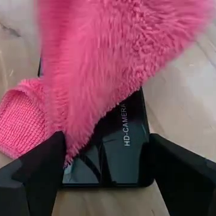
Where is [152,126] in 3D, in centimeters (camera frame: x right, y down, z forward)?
(2.7, 1.1, 12.2)

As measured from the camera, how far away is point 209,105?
135mm

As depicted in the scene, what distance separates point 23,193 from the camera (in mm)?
54

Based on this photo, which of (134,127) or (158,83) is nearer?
(134,127)

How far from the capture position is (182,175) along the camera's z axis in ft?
0.250

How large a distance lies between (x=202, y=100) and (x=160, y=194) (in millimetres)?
69

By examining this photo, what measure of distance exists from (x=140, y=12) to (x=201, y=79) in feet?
0.257

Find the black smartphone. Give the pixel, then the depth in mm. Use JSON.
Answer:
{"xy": [118, 144], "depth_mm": 109}

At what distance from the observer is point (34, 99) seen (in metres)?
0.115

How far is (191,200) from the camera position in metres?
0.071

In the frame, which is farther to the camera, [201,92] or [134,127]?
[201,92]

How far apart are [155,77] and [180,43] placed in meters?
0.047

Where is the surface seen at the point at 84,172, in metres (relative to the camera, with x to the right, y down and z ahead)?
(-0.012, 0.033, 0.100)

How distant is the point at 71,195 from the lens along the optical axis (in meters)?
0.098

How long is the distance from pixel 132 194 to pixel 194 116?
6.4 centimetres

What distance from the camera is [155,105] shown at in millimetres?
130

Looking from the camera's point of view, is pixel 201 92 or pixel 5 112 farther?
pixel 201 92

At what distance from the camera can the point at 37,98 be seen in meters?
0.115
